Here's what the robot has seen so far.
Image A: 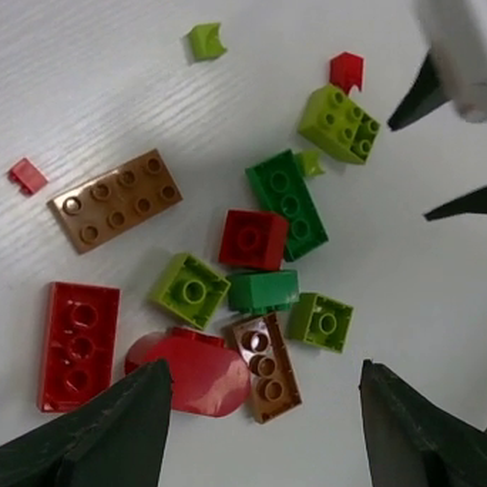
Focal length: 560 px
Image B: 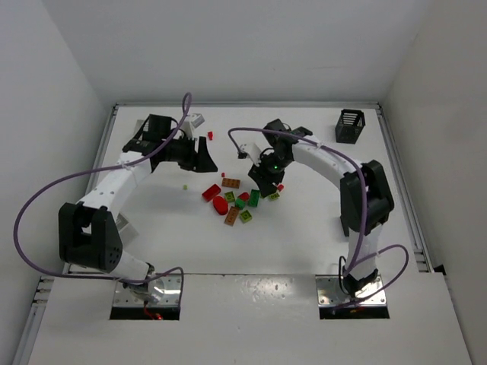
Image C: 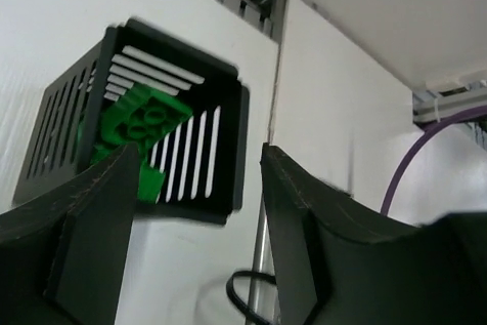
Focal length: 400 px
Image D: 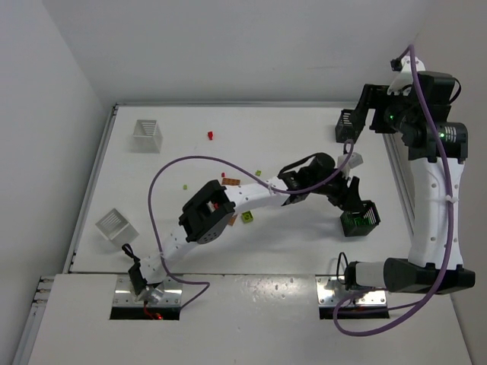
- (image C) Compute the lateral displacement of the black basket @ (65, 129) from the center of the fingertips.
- 6.5cm left
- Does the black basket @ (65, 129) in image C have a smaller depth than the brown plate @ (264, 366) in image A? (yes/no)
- Yes
